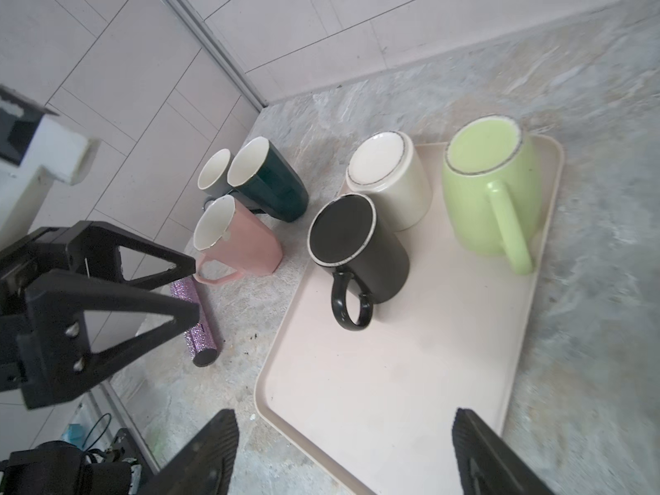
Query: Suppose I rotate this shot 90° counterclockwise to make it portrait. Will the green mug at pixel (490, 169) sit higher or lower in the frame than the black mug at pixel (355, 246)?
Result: higher
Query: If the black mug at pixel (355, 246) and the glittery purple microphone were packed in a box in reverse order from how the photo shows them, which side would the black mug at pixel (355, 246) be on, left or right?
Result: left
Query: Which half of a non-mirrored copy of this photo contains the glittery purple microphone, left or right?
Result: left
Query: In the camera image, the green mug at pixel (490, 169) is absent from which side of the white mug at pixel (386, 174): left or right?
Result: left
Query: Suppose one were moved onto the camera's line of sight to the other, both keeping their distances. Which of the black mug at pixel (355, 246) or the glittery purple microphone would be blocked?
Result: the glittery purple microphone
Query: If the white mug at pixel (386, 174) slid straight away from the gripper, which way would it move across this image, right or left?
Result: right
